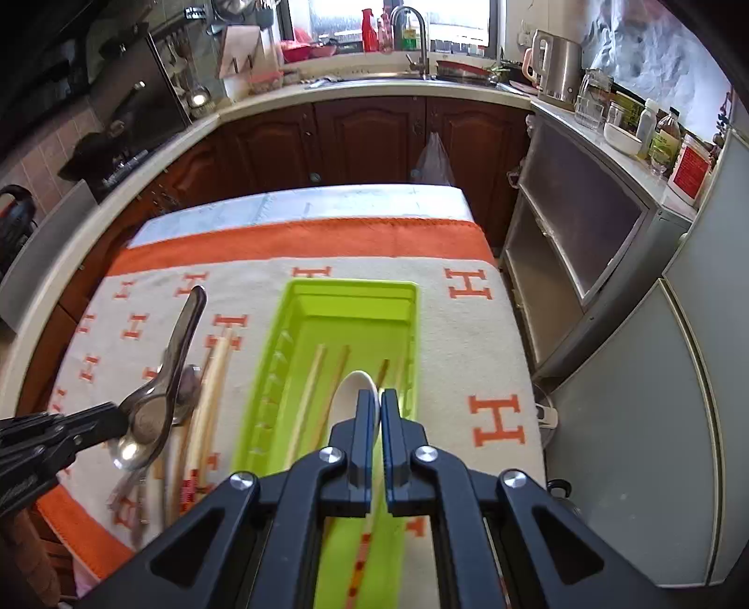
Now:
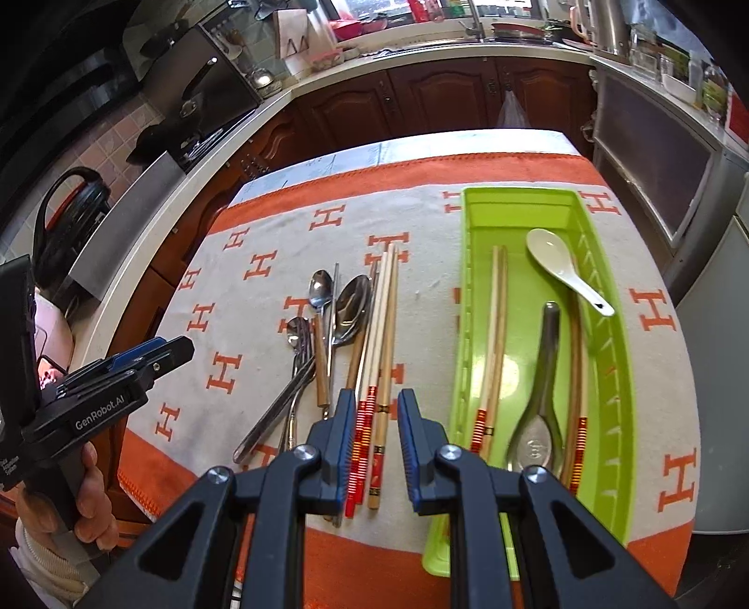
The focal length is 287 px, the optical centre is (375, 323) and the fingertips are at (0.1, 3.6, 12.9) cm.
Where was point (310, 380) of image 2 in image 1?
[159, 451]
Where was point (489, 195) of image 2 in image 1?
[318, 287]
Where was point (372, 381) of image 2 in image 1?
[194, 464]
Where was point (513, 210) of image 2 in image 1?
[346, 301]
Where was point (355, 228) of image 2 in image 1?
[208, 303]
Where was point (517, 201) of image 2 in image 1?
[350, 294]
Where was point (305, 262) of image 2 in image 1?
[165, 332]
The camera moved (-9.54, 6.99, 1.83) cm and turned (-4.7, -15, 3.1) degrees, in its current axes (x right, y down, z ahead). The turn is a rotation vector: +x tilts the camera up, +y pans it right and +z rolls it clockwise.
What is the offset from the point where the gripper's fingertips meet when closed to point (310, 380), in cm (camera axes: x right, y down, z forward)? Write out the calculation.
Same point in image 1: (159, 451)
Lens distortion: too large to triangulate
Depth by eye ~ 24.1 cm
Right of the camera ~ -5.6 cm
Down from the camera ~ 4.9 cm
From the fingertips = (right, down, depth) - fingertips = (-5.6, 4.9, 24.1) - (0.1, 3.6, 12.9) = (-5.7, 1.3, 11.2) cm
Would closing now pinch that exact spot? no
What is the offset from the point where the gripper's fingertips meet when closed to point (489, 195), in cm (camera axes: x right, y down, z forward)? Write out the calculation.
Same point in image 1: (318, 287)
Lens distortion: too large to triangulate
Depth by eye ~ 23.8 cm
Right of the camera ~ 10.8 cm
Down from the camera ~ -12.1 cm
From the fingertips = (right, down, depth) - fingertips = (10.8, -12.1, 23.8) - (0.1, 3.6, 12.9) = (10.7, -15.7, 10.9) cm
Would closing now pinch that exact spot? no
